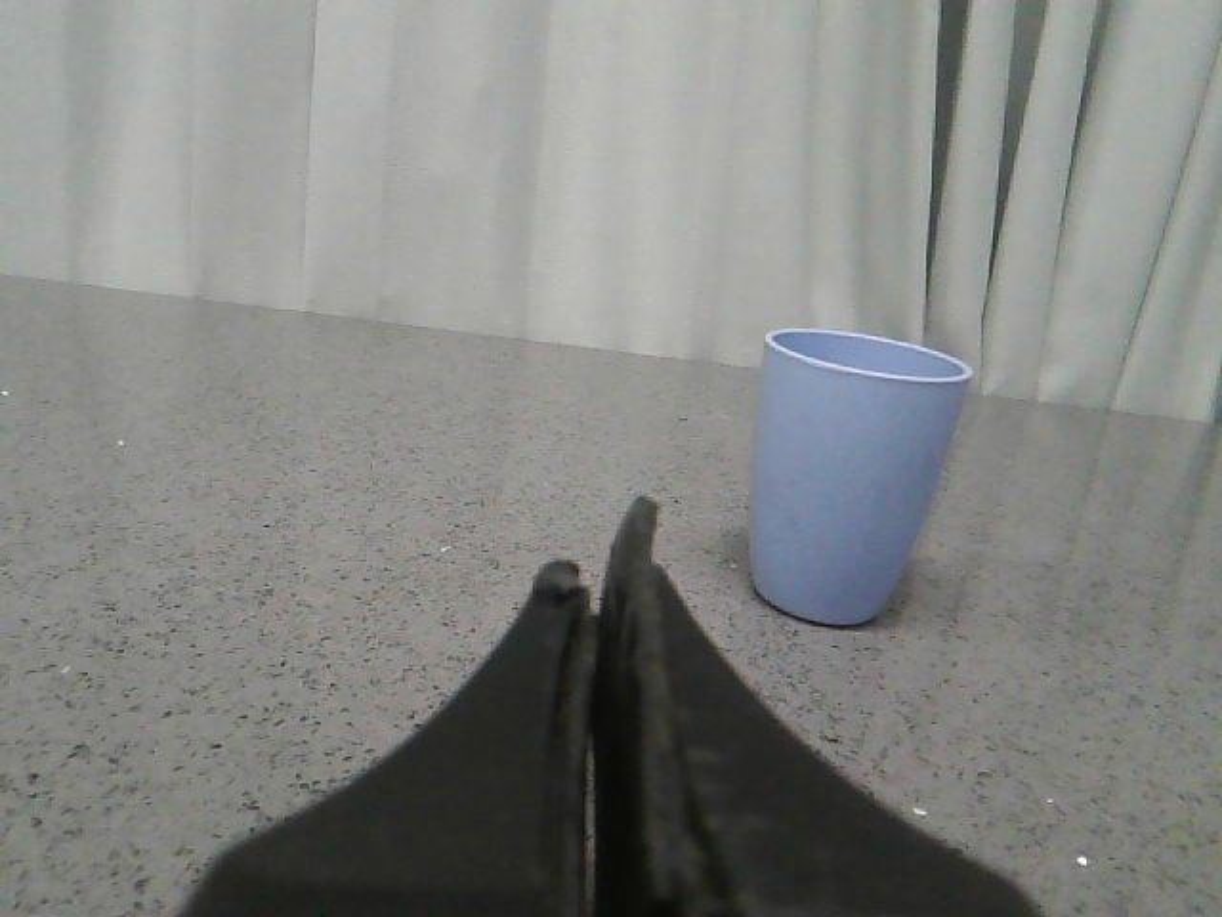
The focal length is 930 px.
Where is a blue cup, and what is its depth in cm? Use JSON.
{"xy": [860, 409], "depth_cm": 33.0}
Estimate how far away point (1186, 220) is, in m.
0.779
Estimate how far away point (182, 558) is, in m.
0.354
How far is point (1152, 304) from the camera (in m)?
0.800
